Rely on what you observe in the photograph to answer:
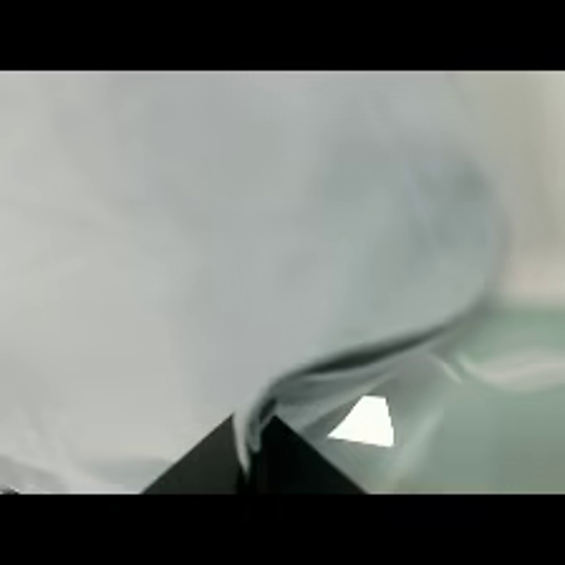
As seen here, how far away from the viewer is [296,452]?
0.156 meters

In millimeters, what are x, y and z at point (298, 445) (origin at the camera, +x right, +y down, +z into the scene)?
(15, 37, 162)

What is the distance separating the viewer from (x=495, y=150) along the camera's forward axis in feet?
0.494

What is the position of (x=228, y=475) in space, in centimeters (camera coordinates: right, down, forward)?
(-0.4, 4.0, 14.3)

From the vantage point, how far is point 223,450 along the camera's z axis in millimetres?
158

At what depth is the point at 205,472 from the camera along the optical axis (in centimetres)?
14.2

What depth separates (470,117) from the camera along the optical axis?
0.150m

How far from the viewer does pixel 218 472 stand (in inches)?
5.62

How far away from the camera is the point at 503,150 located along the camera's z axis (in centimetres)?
15.0

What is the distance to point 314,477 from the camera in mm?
139

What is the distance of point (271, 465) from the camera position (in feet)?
0.505
